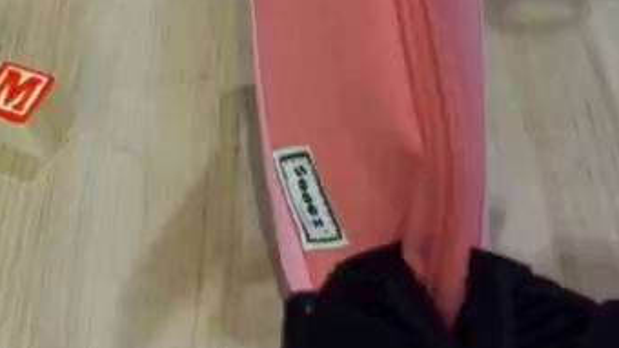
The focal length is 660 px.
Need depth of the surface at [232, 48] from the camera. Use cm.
roughly 35.2 centimetres
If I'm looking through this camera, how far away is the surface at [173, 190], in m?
roughly 0.310 metres
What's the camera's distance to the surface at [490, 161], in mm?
roughly 318 millimetres
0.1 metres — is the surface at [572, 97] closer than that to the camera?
no
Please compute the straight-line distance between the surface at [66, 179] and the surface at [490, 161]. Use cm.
roughly 20.2 centimetres
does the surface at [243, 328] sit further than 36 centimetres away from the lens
no
